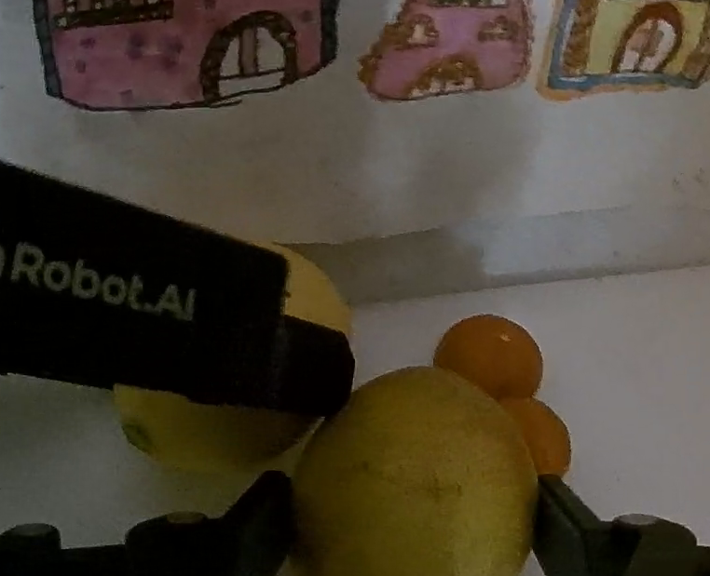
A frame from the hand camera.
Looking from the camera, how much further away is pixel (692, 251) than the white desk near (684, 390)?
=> It's 2.4 inches farther away.
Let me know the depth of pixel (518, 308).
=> That's 9.9 inches.
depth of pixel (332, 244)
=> 8.6 inches.
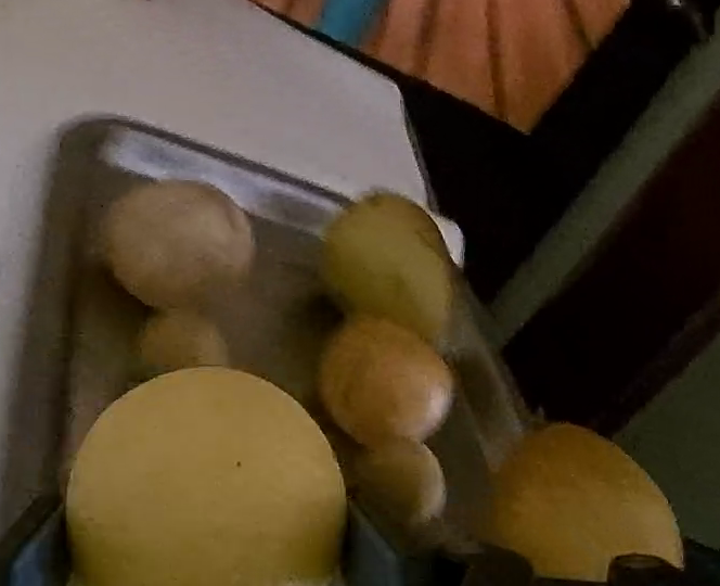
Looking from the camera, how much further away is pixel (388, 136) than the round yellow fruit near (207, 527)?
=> It's 16.1 inches farther away.
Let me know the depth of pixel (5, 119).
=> That's 12.3 inches.
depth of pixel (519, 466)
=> 7.5 inches.
